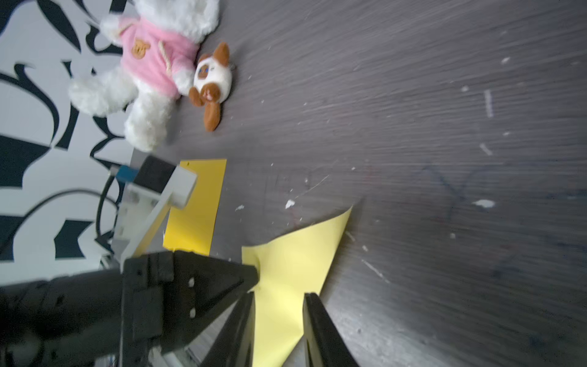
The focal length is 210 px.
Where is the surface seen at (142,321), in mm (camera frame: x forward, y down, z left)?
(128, 79, 88)

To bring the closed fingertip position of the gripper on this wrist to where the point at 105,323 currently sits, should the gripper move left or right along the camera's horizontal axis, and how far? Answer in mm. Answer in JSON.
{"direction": "left", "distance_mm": 118}

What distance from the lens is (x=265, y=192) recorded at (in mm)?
225

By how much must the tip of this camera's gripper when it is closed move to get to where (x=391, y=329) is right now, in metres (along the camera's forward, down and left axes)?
(0.036, 0.036, -0.069)

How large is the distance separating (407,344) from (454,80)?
15.9 cm

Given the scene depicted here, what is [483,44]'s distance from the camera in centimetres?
12.8

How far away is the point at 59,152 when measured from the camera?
0.529m

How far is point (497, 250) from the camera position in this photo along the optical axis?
108mm

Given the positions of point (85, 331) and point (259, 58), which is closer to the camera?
point (85, 331)

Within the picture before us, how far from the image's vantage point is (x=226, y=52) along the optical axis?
0.914 feet

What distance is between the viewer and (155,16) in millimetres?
339

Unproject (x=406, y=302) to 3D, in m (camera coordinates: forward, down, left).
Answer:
(0.129, 0.069, -0.078)

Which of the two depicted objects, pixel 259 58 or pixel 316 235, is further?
pixel 259 58

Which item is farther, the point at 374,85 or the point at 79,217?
the point at 79,217

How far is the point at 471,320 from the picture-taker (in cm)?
11.0

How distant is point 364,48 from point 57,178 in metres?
0.749

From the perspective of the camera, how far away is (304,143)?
0.204m

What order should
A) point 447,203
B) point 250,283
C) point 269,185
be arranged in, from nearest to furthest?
point 447,203 → point 250,283 → point 269,185

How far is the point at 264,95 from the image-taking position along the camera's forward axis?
0.258m

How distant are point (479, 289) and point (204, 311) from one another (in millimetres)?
185

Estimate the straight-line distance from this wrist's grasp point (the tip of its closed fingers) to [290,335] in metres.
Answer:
0.104

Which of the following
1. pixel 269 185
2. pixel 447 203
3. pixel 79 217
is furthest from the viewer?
pixel 79 217

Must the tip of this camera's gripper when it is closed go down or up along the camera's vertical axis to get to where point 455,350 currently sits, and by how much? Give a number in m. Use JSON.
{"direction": "down", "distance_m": 0.033}

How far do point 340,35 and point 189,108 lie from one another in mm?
308

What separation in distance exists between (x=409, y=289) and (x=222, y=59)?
1.025ft

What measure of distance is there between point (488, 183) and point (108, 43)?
866mm

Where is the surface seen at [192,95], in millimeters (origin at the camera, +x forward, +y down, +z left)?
(309, -126, 136)
